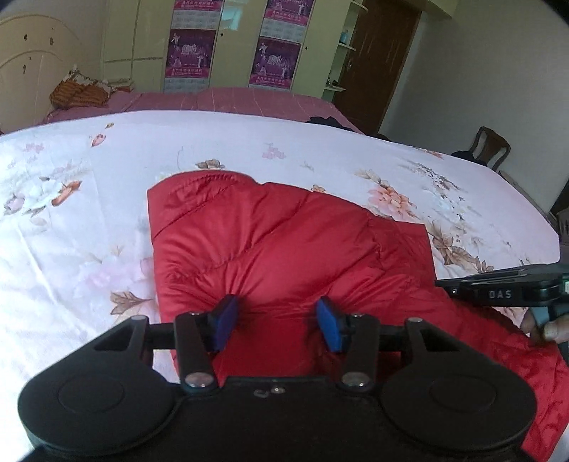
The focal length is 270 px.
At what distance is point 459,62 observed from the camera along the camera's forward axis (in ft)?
5.693

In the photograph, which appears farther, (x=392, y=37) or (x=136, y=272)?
(x=392, y=37)

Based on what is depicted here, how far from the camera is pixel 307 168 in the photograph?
36.6 centimetres

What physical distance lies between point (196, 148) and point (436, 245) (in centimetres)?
34.6

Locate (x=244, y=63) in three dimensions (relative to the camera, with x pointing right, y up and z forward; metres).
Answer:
(-0.280, 1.467, 1.801)

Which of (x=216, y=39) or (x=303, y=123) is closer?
(x=303, y=123)

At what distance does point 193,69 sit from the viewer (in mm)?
1702

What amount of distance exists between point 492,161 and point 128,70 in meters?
3.051

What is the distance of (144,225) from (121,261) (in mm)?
42

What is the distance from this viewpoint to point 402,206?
358 millimetres

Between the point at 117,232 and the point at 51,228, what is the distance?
7.4 centimetres

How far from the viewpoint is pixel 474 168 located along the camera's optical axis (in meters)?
0.712

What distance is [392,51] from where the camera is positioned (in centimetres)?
222.9

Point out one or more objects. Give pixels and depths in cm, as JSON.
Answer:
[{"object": "bed", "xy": [249, 142], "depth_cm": 37.8}, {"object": "wooden chair", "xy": [493, 146], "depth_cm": 164.1}]

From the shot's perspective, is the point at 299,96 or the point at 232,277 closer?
the point at 232,277

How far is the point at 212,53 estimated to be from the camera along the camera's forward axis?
5.447 feet

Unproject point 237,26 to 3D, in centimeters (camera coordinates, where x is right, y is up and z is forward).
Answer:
(-32.5, 168.1, 154.7)

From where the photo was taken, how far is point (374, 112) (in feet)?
9.188
